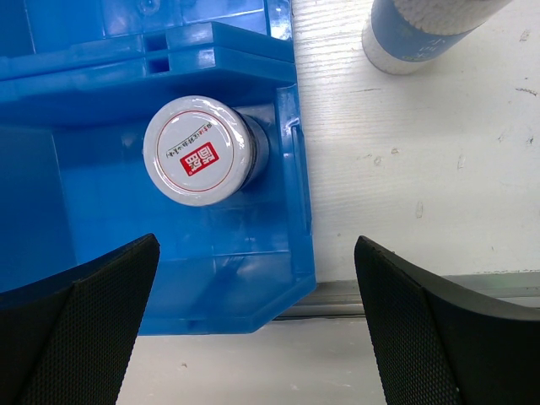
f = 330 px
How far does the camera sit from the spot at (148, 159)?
About 18.5 centimeters.
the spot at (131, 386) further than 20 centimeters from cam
yes
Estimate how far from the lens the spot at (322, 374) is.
About 29.8 centimeters from the camera.
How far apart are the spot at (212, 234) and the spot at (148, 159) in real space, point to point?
Approximately 11.9 centimeters.
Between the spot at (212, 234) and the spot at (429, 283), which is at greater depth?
The spot at (212, 234) is more distant.
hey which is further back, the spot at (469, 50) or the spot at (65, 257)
I'd go with the spot at (65, 257).
